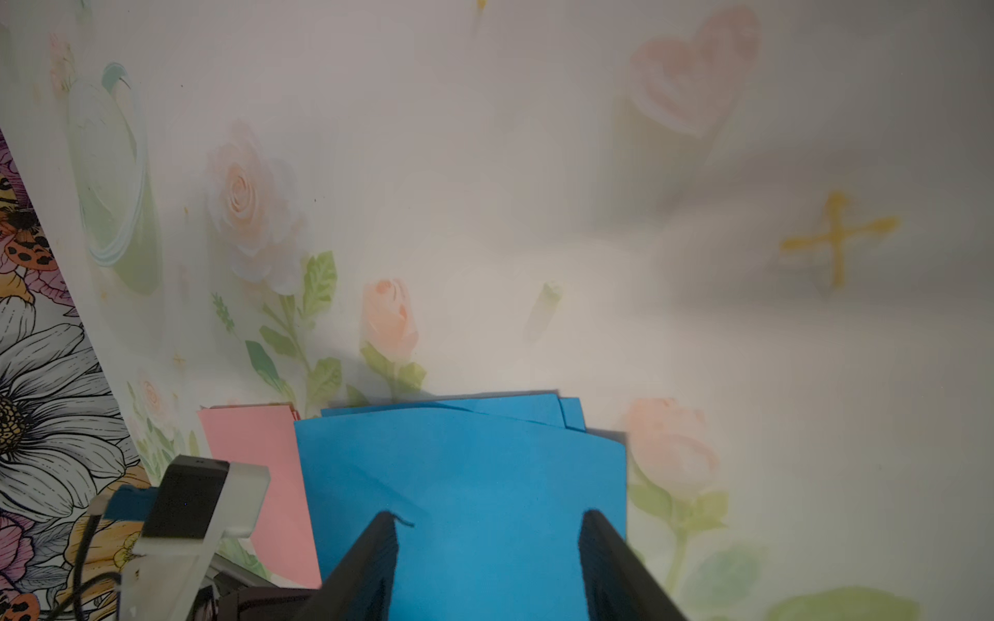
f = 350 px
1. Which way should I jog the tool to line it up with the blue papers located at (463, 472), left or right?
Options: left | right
left
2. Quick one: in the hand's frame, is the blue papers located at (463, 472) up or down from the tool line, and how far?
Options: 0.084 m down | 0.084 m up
0.084 m down
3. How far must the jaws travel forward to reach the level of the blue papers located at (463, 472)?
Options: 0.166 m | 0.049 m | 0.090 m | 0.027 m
0.090 m
